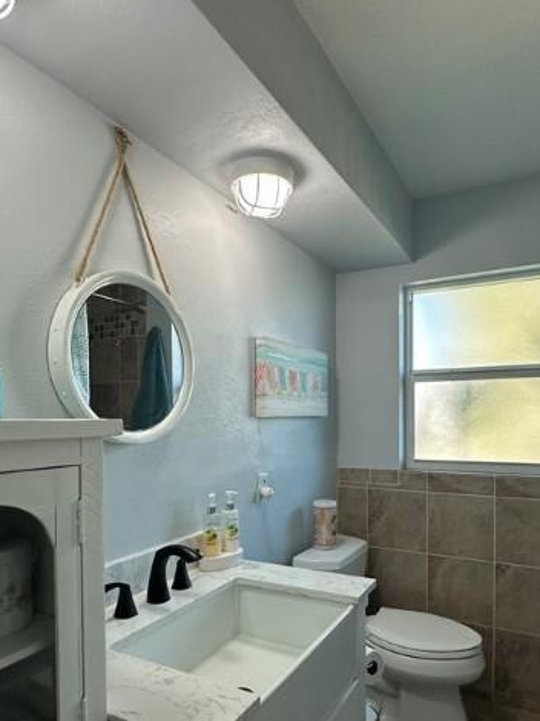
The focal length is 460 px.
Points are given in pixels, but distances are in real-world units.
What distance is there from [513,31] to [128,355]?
1418mm

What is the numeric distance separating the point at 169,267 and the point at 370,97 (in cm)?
93

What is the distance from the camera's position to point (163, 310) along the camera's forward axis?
1405 mm

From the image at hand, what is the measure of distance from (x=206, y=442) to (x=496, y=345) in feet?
5.04

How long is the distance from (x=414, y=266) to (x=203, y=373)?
1.39 metres

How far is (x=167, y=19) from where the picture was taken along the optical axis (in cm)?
103

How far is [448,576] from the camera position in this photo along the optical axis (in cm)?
209

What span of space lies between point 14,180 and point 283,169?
74 cm

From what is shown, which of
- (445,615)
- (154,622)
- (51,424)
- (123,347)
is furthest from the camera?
(445,615)

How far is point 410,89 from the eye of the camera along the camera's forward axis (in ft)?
5.58

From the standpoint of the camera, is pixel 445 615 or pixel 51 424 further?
pixel 445 615

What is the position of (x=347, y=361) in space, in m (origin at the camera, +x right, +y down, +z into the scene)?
(0.42, 0.03, 2.52)

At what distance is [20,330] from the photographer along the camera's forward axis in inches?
42.2

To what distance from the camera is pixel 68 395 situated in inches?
43.6

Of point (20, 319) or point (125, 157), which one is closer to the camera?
point (20, 319)

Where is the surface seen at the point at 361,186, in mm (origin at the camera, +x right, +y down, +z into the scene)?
(333, -601, 1778)

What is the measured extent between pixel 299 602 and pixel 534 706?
1566mm

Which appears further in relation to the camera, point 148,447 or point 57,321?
point 148,447

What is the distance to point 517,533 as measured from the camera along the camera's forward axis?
6.54ft

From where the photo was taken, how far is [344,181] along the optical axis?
1640mm

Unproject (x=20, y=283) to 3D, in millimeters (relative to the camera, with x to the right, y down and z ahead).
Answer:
(-549, -155, 1085)

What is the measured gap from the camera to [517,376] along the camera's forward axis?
219cm

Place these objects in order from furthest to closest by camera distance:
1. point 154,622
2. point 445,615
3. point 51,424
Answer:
1. point 445,615
2. point 154,622
3. point 51,424
